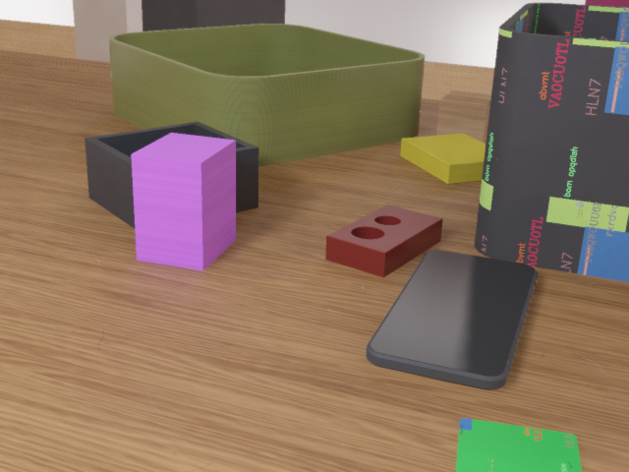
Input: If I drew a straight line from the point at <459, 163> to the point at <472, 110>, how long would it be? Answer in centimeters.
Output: 11.6
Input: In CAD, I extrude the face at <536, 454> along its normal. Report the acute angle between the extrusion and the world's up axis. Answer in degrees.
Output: 0
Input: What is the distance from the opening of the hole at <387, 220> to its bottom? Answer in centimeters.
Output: 0.6
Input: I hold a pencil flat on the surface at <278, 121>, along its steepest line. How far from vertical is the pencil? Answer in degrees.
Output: 0
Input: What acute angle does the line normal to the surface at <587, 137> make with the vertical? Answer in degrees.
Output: 90
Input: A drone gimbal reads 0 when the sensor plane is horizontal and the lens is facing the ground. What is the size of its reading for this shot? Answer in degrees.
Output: 68
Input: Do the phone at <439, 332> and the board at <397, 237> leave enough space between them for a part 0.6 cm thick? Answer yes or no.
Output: Yes.
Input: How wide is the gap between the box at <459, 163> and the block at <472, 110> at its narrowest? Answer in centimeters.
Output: 0.8
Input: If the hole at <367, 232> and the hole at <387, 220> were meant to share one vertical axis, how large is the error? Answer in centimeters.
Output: 2.9
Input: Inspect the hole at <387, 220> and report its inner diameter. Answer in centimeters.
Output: 1.9
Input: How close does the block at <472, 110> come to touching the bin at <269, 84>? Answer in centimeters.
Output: 2.7
